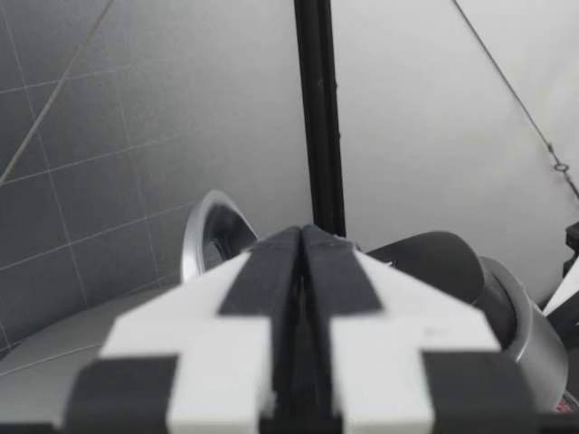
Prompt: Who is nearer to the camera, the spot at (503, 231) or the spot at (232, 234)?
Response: the spot at (232, 234)

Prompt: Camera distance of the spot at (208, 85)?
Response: ~14.7 inches

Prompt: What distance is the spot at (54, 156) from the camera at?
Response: ~12.7 inches

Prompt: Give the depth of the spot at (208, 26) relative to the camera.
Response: ~14.4 inches

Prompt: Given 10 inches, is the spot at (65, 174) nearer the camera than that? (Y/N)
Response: N

